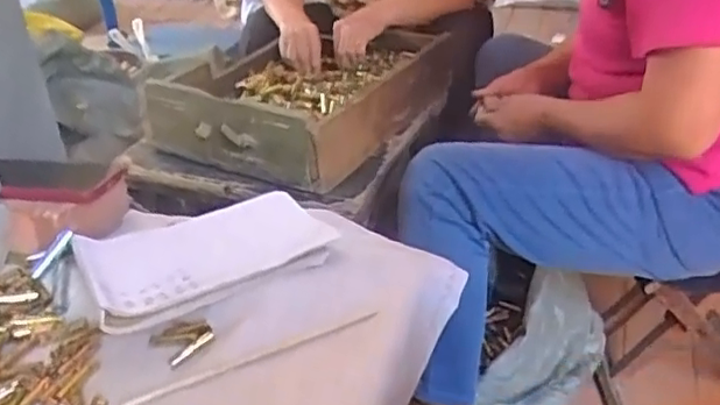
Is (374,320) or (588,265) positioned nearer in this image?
(374,320)

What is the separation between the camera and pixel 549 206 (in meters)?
0.92

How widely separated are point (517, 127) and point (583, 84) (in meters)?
0.11

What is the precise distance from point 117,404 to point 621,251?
2.301 feet

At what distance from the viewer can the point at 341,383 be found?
0.48m

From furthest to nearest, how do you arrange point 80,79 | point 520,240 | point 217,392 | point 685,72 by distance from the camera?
point 80,79
point 520,240
point 685,72
point 217,392

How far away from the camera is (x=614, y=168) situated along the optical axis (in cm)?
90.1

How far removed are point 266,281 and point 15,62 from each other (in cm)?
51.1

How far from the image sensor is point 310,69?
126.6cm

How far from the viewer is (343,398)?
47.2cm

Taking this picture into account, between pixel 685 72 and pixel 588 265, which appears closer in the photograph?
pixel 685 72

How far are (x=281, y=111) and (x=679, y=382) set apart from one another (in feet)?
2.52

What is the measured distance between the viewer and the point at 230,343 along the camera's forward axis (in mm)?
539

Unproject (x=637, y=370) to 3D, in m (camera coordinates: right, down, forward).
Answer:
(0.455, 0.276, 1.149)

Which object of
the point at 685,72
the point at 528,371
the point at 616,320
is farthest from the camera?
the point at 616,320

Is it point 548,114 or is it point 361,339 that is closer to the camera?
point 361,339

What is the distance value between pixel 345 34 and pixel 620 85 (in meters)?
0.50

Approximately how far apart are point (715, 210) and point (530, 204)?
236 millimetres

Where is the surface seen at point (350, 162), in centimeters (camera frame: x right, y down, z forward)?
(-1.5, -6.1, 106.7)

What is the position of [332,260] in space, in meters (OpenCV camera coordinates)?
(-0.024, 0.050, 0.604)

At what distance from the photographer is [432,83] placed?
3.988 feet

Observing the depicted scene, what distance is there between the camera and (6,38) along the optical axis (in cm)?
85.6

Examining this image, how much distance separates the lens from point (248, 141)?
100.5cm
